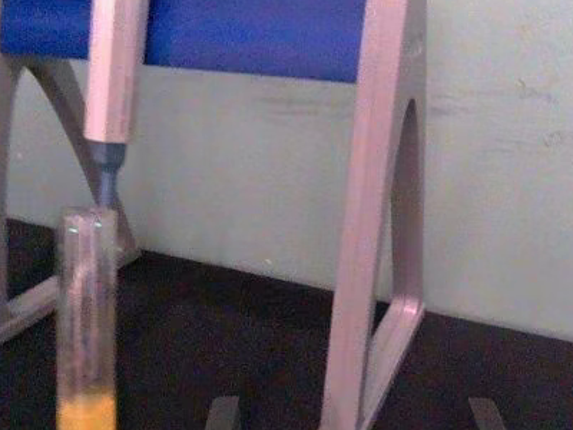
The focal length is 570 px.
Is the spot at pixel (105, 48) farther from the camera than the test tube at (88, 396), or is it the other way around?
The spot at pixel (105, 48)
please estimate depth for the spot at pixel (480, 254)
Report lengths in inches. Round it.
17 in
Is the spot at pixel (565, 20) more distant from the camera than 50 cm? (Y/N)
N
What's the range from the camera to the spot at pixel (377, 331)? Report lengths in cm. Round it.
41 cm
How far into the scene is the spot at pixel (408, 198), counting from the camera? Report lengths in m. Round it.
0.37 m
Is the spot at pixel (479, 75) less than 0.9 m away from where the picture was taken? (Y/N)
Y
